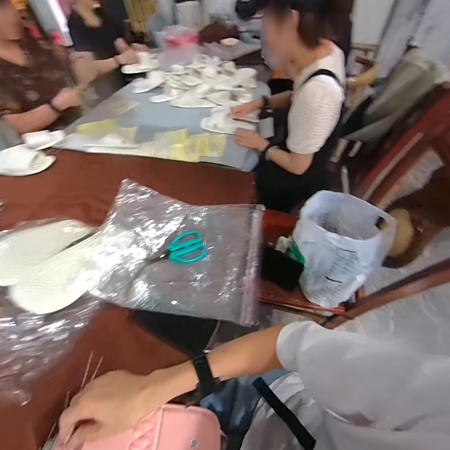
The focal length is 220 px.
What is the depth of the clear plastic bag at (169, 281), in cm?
50.4
